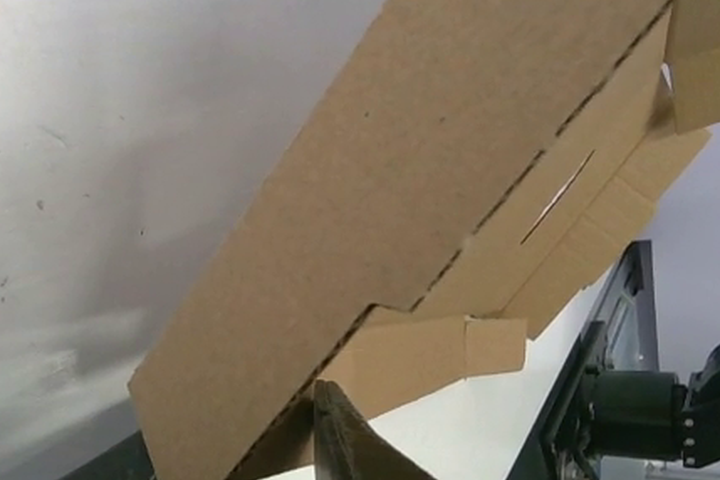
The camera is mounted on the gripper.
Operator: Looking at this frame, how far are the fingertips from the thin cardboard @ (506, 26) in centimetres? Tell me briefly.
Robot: The separation between the fingertips and the thin cardboard @ (506, 26) measures 9.6 centimeters.
